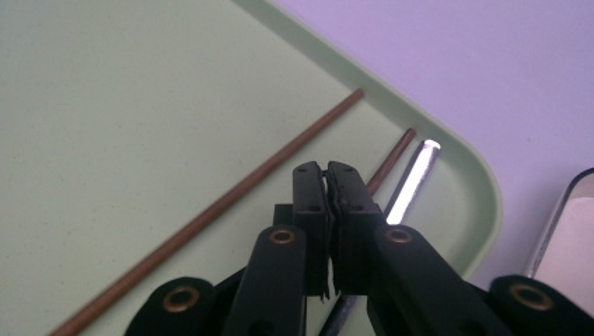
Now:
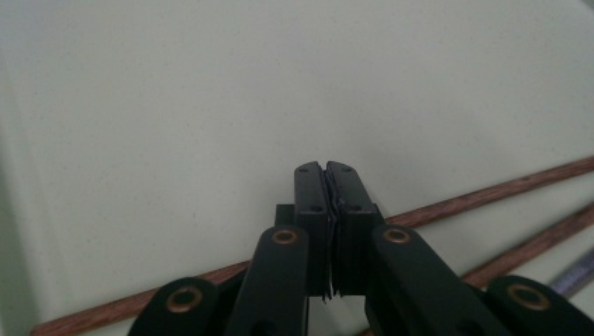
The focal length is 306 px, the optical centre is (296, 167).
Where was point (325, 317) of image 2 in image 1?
out of view
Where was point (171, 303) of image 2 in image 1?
on the gripper
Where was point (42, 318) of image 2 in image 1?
out of view
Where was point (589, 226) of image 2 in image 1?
hidden
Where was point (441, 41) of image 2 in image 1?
[220, 127]
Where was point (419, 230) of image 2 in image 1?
hidden
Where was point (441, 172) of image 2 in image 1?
[223, 255]
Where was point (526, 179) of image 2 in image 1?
hidden
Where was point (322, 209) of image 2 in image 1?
on the gripper
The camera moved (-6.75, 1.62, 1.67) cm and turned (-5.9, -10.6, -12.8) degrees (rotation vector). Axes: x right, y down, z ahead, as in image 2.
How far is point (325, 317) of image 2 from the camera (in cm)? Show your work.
Same point in image 1: out of view, so can't triangulate
Estimated depth ≈ 9.6 cm
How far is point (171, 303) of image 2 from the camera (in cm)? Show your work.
Same point in image 1: it moves with the camera, so can't triangulate
Estimated depth ≈ 5.5 cm
